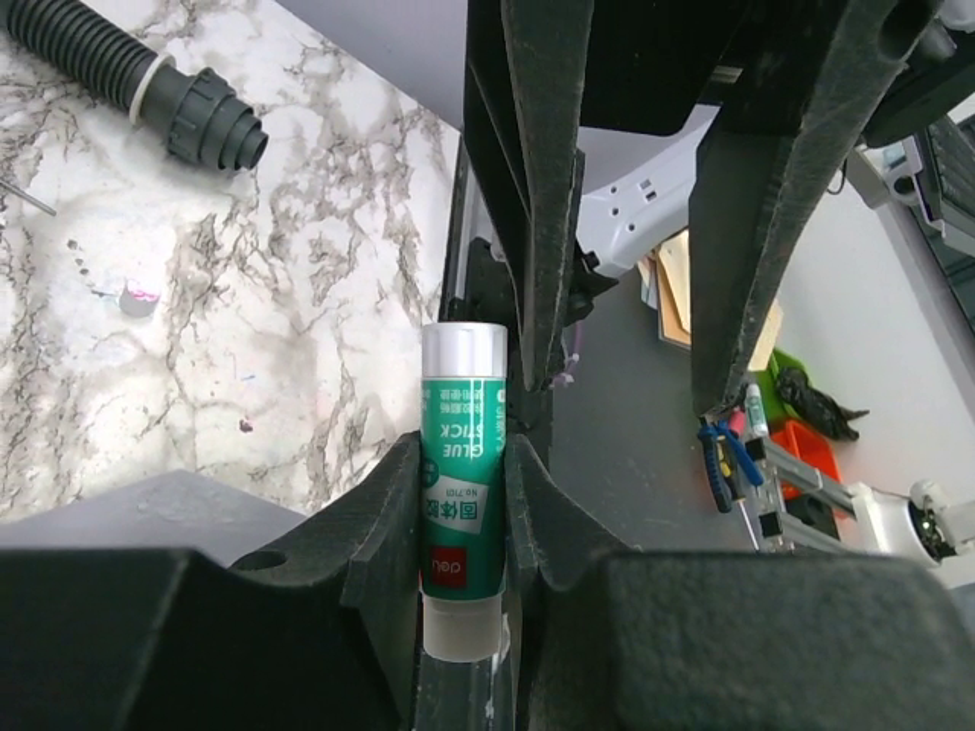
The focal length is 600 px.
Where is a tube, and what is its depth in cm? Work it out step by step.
Pixel: (465, 354)
Opposite edges: (459, 661), (465, 323)
Span in pixels = √((465 − 459)² + (661 − 323)²) = 338 px
Physical span ≈ 7.4 cm
Distance from the camera = focal length × physical span / span in pixels = 600 × 7.4 / 338 = 13.1 cm
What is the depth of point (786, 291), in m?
2.670
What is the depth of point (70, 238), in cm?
37.7
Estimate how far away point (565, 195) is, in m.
0.118
